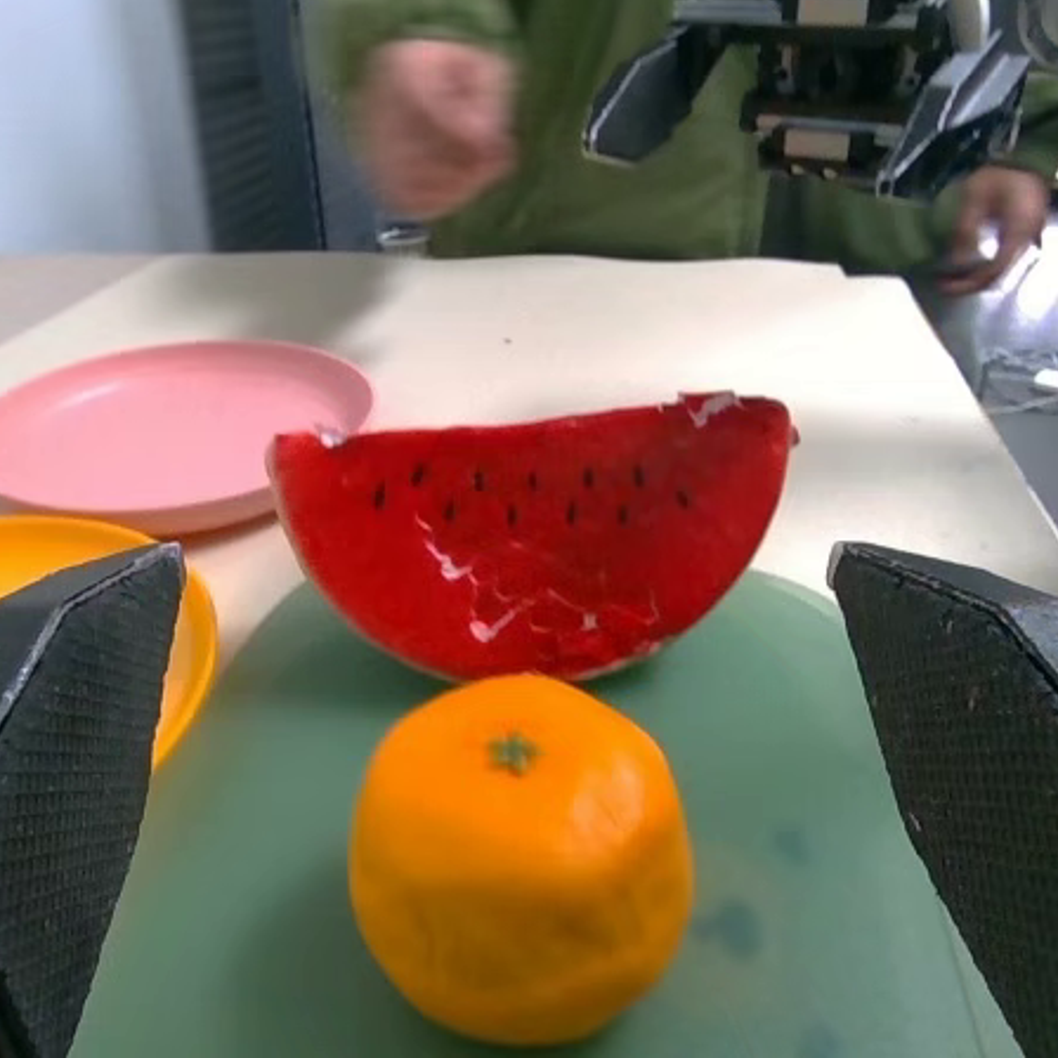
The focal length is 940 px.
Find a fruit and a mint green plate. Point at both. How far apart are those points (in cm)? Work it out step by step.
Fruit: pixel (567, 544), depth ≈ 27.6 cm
Mint green plate: pixel (825, 952), depth ≈ 20.4 cm
Difference in the image plane ≈ 9.8 cm
Depth difference = 27.6 - 20.4 = 7.2 cm
Total distance = √(difference in the image plane² + depth difference²) = √(9.8² + 7.2²) = 12.2 cm
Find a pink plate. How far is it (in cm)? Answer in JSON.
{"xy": [142, 438], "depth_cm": 45.7}
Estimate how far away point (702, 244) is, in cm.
75.1
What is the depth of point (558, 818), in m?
0.172
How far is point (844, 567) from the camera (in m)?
0.098
